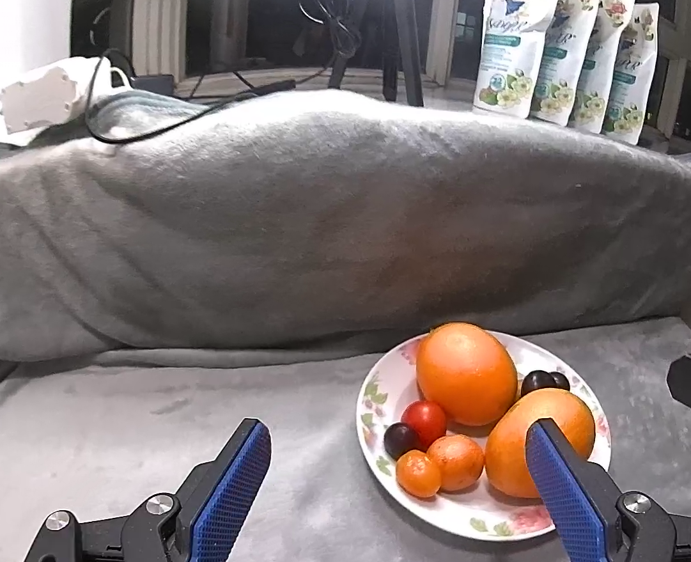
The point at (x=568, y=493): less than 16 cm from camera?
yes
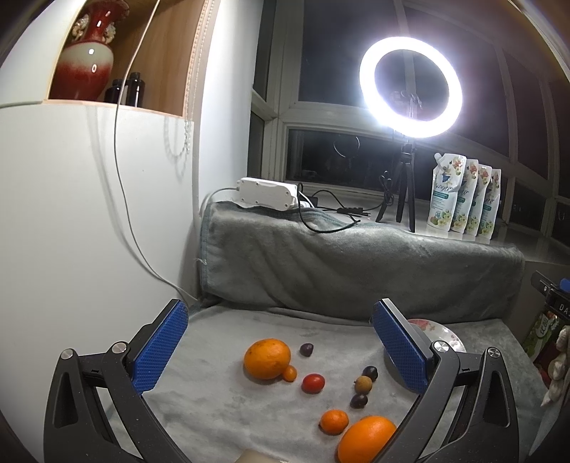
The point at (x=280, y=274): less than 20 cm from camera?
no
